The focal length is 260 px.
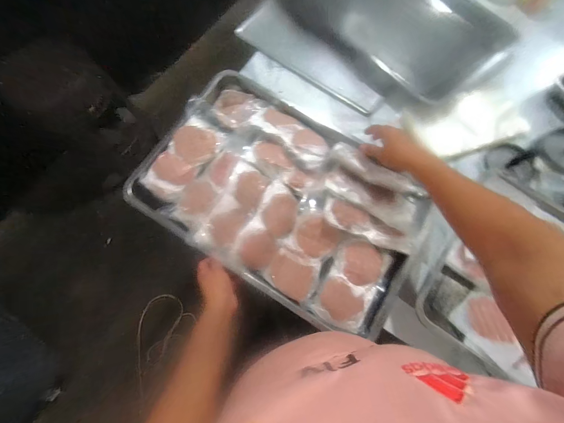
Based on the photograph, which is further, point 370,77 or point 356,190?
point 370,77

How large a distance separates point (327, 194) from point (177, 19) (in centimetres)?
131.5

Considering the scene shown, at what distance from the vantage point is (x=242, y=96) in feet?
2.093

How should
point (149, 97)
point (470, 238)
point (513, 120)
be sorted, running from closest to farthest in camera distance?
point (470, 238) < point (513, 120) < point (149, 97)

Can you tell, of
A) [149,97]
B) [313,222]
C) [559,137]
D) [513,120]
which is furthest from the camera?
[149,97]

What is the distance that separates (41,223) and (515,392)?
4.927ft

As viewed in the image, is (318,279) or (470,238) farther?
(318,279)

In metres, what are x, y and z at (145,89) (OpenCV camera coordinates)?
(-0.705, -0.629, 1.355)

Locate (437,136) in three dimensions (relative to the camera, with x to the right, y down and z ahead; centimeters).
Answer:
(39.0, -18.7, 65.9)

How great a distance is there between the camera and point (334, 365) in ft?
0.800

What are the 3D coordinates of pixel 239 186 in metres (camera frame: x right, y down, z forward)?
(-0.087, -0.051, 0.534)

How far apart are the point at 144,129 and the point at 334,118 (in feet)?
3.754

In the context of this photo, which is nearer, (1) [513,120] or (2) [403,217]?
(2) [403,217]

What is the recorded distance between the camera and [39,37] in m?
1.046

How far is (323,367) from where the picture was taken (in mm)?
247

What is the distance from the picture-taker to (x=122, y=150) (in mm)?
1340

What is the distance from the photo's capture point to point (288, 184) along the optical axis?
55.9 centimetres

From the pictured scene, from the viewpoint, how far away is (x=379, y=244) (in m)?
0.512

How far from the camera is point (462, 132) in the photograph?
2.103 feet

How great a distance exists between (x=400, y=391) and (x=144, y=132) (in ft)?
5.137

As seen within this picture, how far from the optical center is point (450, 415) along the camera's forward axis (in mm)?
175

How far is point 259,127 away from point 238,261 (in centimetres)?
29.3

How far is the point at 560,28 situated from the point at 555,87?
248mm
